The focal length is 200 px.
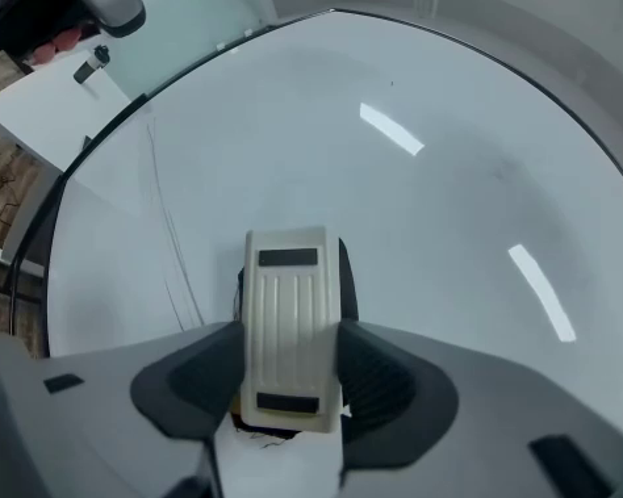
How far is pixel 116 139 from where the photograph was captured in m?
0.26

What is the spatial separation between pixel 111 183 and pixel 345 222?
348 mm

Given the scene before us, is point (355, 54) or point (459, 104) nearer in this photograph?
point (459, 104)

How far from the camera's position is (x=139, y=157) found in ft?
0.69

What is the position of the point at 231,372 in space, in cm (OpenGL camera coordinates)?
(-3.5, -5.8, -8.1)

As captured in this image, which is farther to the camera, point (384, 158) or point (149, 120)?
point (149, 120)

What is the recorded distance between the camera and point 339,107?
0.17m

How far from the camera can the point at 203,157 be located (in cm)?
18.2

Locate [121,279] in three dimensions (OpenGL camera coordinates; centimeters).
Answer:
(-19.0, -3.6, -15.0)

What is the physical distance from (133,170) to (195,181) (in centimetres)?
14.6

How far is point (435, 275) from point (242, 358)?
4.77 inches

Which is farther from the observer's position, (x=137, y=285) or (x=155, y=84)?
(x=155, y=84)

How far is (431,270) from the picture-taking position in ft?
0.39

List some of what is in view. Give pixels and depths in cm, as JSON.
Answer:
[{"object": "eraser", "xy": [287, 314], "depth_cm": 9.9}]

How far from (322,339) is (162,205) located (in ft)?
0.65

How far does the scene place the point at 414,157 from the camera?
0.14 meters

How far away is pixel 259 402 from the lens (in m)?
0.09

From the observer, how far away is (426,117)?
15.7 centimetres
